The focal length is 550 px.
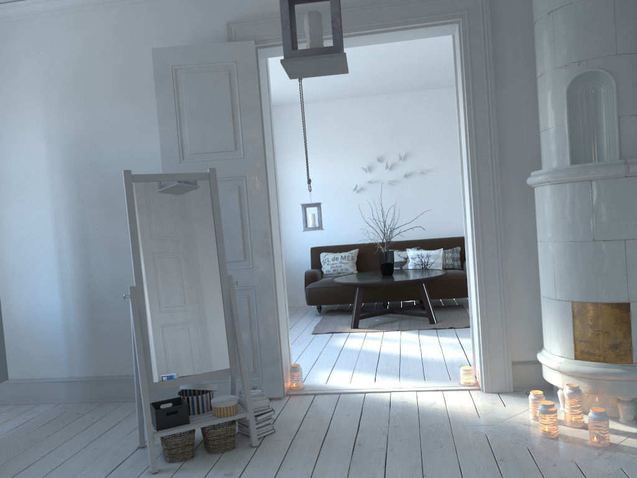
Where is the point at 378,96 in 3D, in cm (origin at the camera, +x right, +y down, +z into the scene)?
(81, -205, 744)

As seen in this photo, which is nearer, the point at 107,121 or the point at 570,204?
the point at 570,204

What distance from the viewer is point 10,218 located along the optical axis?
3.97 metres

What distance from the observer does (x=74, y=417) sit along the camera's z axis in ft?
11.9

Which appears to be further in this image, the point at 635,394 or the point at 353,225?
the point at 353,225

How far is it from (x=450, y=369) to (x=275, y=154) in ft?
6.64

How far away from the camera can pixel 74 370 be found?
3968 millimetres

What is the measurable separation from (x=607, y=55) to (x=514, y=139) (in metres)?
0.74

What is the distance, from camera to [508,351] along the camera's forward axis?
3.44 meters

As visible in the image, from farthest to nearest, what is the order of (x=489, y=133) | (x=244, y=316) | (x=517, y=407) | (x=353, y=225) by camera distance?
(x=353, y=225)
(x=244, y=316)
(x=489, y=133)
(x=517, y=407)

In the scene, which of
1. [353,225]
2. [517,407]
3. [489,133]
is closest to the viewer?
[517,407]

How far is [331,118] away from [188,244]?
4.99 metres

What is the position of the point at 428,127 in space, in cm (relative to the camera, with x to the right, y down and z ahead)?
(147, -163, 736)

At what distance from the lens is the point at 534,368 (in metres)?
3.47

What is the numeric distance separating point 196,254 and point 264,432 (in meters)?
1.04

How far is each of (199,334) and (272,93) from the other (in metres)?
4.65

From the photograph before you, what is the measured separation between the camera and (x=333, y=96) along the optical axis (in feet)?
24.1

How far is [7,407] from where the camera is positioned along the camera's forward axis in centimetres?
394

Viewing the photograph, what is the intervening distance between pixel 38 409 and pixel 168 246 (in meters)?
1.87

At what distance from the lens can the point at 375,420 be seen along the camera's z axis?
10.3ft

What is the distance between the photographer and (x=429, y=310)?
5.81 metres

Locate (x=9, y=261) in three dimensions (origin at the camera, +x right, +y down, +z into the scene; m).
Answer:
(-2.24, 0.09, 4.00)

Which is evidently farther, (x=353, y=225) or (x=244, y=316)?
(x=353, y=225)
